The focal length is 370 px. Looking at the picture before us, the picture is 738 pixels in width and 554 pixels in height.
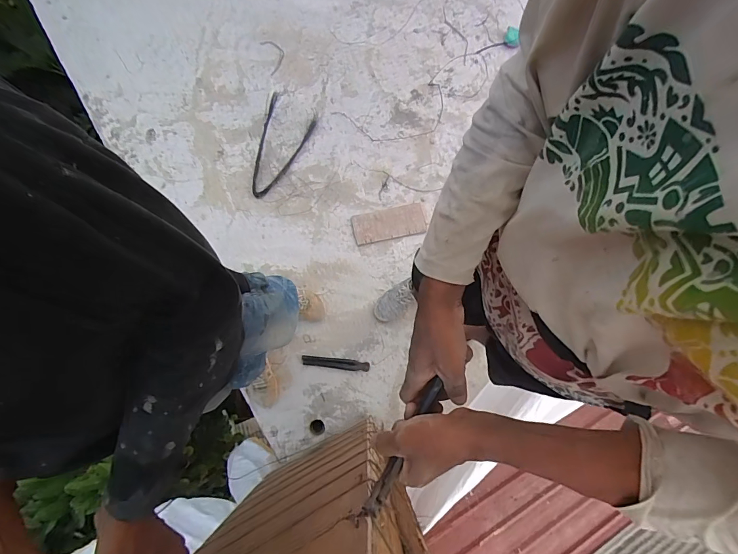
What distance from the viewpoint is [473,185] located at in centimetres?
38.7

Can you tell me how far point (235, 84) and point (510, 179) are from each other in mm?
1623

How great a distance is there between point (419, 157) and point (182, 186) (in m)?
0.982

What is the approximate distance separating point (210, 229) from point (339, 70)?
916 millimetres

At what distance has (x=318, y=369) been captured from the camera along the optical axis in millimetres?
1378

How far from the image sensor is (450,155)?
1.588 metres

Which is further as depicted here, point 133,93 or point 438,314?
point 133,93

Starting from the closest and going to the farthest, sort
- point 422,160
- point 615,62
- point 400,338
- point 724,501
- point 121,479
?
point 615,62 → point 724,501 → point 121,479 → point 400,338 → point 422,160

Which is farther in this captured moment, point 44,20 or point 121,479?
point 44,20

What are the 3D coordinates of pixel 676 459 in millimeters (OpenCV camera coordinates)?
(260, 155, 316)

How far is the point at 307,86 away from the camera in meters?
1.655

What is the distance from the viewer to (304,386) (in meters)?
1.368

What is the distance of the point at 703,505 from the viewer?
293 mm

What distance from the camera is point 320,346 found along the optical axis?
139.5 cm

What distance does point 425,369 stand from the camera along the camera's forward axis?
0.417 meters

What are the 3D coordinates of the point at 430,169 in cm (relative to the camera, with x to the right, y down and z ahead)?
(25.9, -45.5, 157.2)

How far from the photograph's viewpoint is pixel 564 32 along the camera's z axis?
28.4 centimetres

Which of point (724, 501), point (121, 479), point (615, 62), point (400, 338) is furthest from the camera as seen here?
point (400, 338)

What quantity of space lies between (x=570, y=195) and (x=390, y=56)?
66.27 inches

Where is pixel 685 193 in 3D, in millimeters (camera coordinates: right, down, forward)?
(178, -47, 209)

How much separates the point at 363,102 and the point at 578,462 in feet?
5.269

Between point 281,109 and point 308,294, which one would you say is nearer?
point 308,294

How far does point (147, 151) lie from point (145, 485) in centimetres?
155.1
